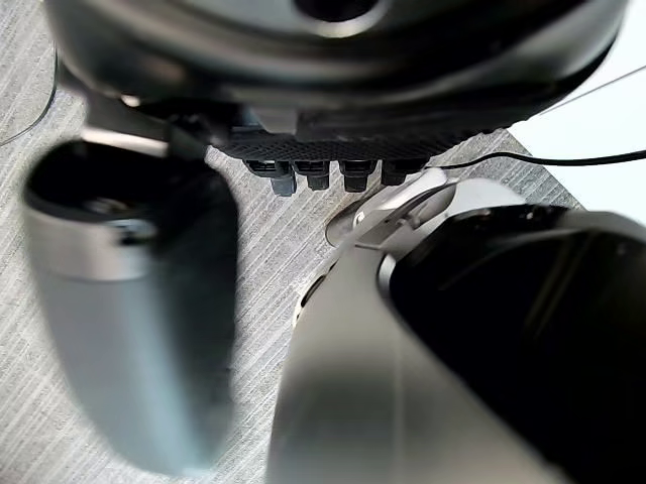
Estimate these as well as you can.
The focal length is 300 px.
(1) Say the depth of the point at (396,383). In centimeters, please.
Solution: 6.0 cm
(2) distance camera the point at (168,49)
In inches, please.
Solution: 1.4 in
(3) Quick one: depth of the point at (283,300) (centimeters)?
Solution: 66.3 cm
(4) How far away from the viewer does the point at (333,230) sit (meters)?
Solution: 0.595 m
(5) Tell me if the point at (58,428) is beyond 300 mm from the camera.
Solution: yes
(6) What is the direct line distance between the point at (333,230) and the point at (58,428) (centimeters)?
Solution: 83.1 cm
